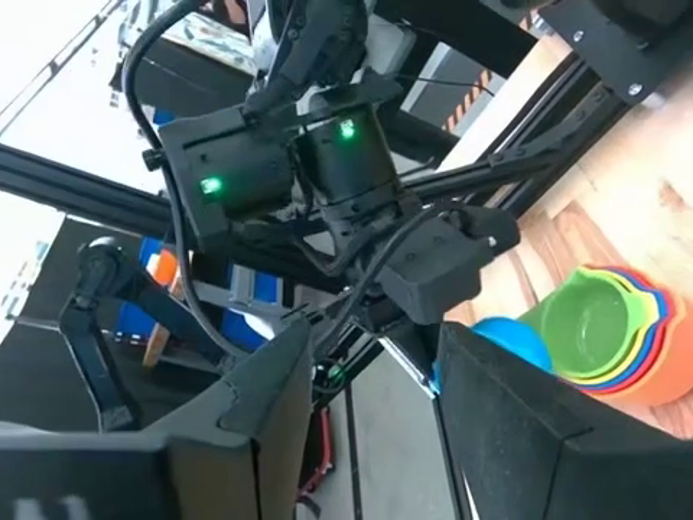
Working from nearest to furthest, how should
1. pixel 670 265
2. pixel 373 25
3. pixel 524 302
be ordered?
pixel 670 265
pixel 524 302
pixel 373 25

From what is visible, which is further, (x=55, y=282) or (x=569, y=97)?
(x=55, y=282)

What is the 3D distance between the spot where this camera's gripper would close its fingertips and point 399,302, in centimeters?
15.8

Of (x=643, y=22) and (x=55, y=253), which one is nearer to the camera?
(x=643, y=22)

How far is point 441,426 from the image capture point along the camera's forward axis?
48.1 cm

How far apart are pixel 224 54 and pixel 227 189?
3.930m

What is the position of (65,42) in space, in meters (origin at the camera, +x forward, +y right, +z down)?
(3.793, -2.314, -1.790)

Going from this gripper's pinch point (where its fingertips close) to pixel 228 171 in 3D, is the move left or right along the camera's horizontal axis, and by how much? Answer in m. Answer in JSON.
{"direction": "left", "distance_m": 0.073}

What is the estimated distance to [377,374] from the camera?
1985 mm

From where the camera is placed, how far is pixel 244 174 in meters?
0.262

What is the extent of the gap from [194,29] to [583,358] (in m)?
4.199

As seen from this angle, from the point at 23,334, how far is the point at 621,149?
9.210ft

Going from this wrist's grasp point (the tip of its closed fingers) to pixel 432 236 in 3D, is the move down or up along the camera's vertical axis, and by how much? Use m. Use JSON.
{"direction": "up", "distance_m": 0.033}

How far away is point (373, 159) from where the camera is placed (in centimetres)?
28.1

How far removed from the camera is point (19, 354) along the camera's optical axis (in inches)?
91.32

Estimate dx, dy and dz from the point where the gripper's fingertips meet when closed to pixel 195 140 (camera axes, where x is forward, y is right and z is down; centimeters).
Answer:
(14.6, -9.1, -8.5)

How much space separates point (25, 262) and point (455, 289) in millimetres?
3235

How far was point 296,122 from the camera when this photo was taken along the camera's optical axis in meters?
0.267

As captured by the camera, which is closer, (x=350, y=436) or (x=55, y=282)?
(x=350, y=436)

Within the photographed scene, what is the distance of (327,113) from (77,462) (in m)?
0.253

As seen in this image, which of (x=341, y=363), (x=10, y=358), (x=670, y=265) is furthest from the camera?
(x=10, y=358)

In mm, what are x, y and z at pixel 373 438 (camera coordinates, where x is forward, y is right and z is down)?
(1868, 107, 713)

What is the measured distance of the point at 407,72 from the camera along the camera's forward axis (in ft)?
2.440

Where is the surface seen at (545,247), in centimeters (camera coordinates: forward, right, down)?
(42.7, 17.9, -1.1)

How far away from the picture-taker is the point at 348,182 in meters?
0.279

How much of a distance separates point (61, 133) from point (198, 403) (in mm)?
4095

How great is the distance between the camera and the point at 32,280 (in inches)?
107.58
